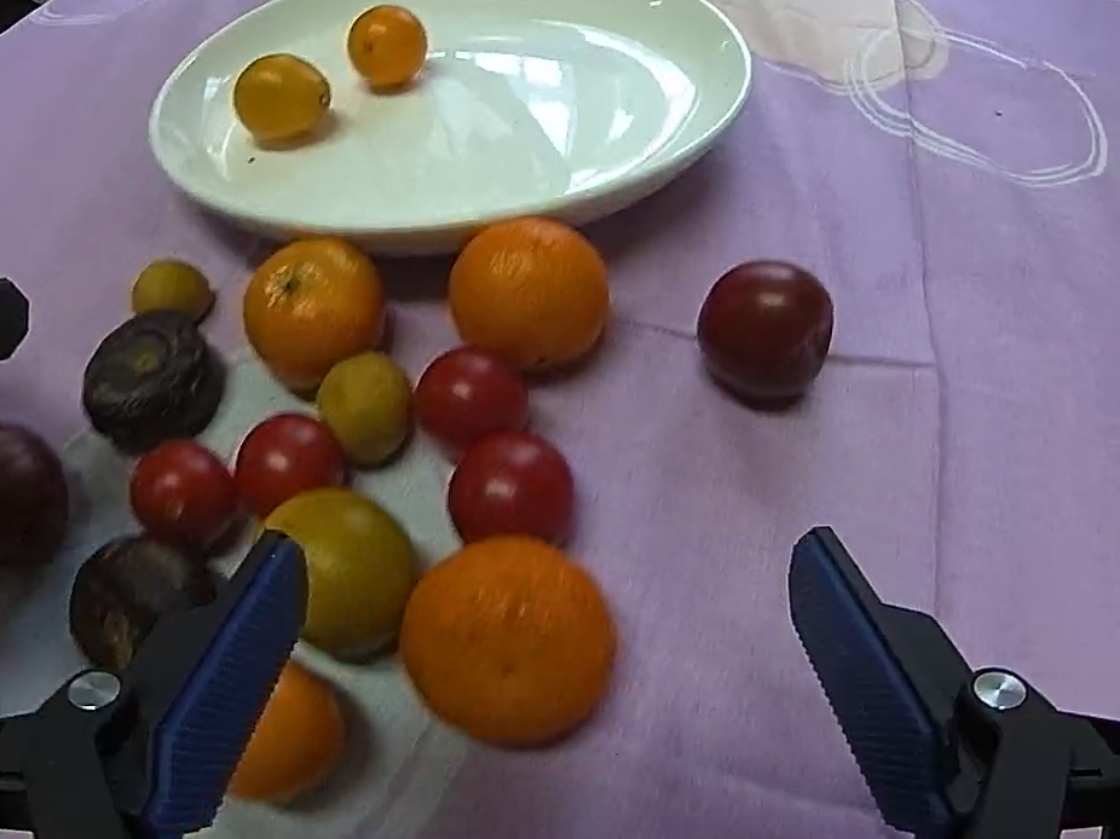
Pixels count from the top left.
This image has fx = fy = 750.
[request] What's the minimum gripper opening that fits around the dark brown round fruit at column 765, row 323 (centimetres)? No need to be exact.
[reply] 4 centimetres
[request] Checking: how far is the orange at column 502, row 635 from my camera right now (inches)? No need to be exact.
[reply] 5 inches
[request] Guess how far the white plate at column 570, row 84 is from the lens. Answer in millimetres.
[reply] 322 millimetres
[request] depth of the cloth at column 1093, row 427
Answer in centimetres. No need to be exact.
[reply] 19 centimetres
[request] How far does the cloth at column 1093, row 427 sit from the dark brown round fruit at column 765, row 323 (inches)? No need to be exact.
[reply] 5 inches
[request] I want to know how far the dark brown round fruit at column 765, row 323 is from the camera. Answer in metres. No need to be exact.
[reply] 0.19 metres
